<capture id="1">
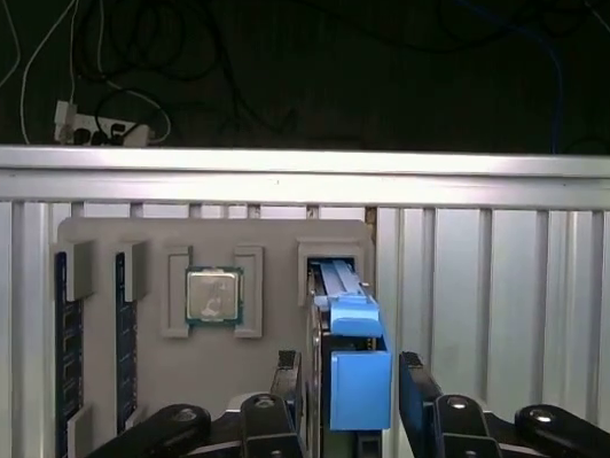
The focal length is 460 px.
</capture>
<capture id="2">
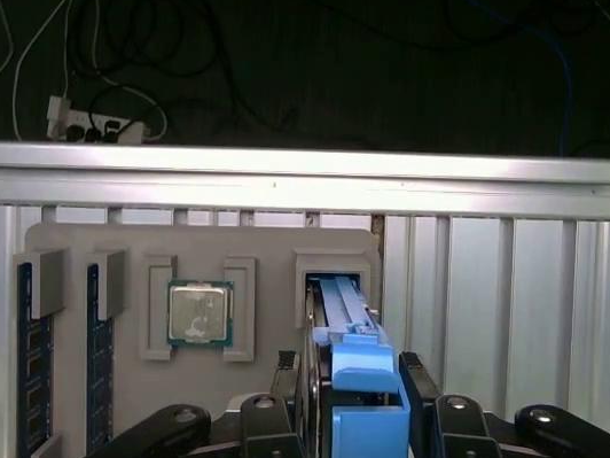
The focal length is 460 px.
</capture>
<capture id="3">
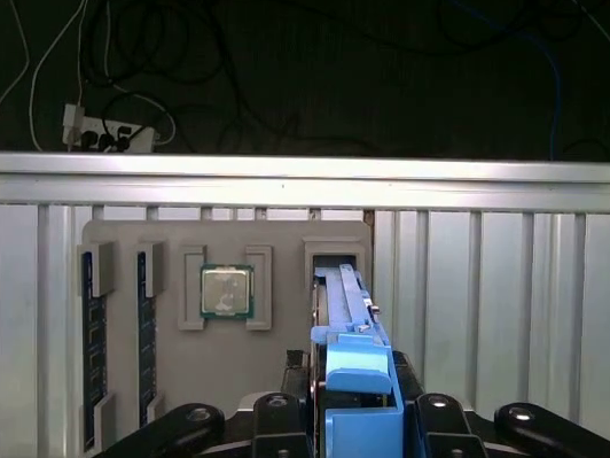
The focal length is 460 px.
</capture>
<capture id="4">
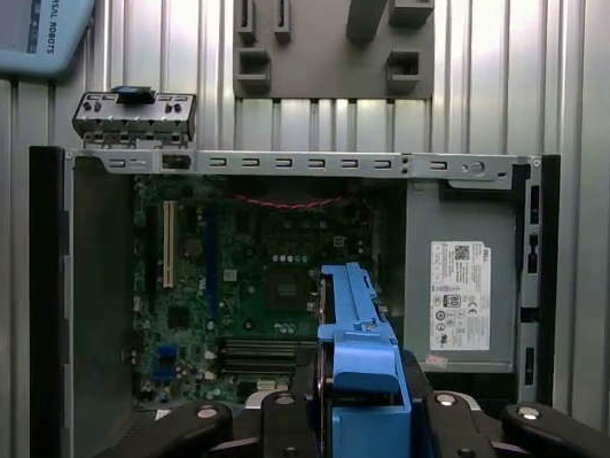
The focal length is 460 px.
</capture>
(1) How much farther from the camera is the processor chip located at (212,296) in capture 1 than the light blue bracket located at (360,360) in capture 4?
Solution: 16.2 cm.
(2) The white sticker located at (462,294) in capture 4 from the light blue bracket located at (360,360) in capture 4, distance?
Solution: 21.5 cm.
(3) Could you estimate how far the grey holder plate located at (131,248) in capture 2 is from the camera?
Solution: 26.2 cm.
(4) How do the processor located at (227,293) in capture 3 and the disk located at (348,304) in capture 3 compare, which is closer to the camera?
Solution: The disk.
